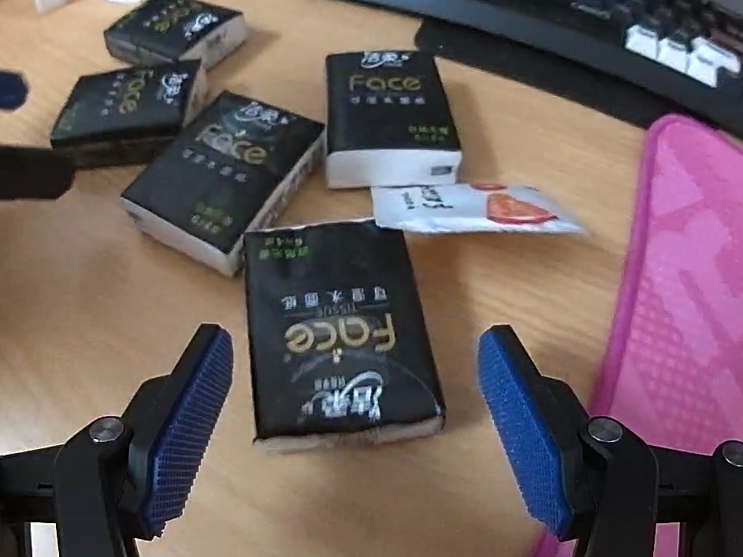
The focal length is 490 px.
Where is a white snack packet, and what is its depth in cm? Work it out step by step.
Pixel: (462, 206)
Edges: (373, 207), (561, 208)
Span in pixels = √((561 - 373)² + (208 - 207)²) = 188 px
Actual span ≈ 5.7 cm
Depth = focal length · actual span / span in pixels = 490 · 5.7 / 188 = 14.9 cm
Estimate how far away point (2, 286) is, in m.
0.15
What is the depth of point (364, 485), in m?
0.11
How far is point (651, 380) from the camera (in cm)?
12.5
